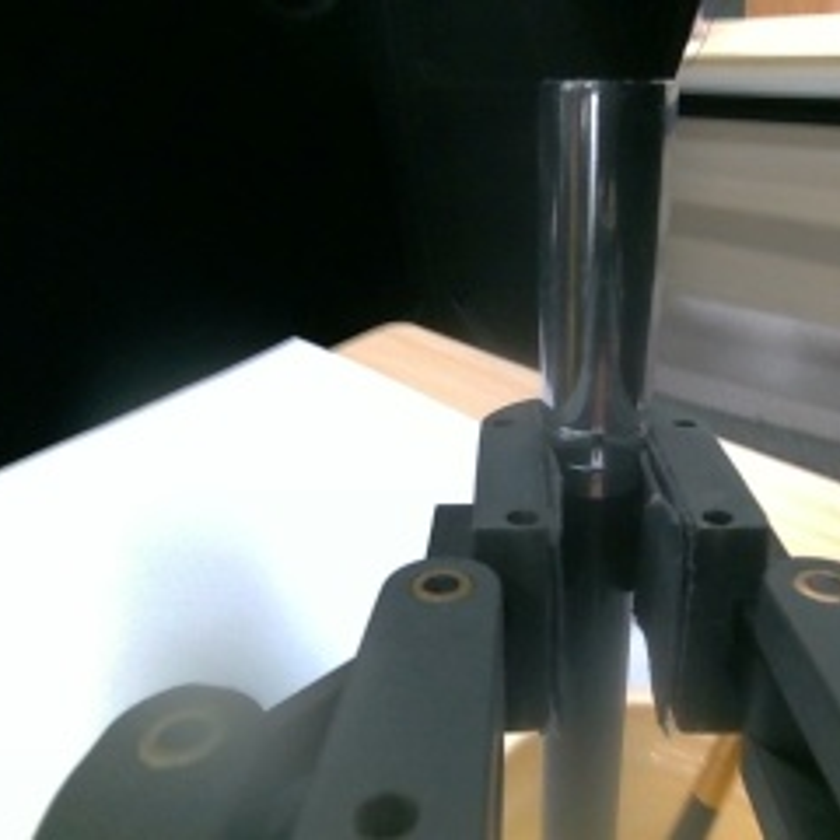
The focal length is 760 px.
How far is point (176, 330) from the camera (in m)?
0.872
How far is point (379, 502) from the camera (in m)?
0.437
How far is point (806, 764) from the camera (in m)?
0.065
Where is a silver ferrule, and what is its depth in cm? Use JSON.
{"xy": [607, 113], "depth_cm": 7.7}
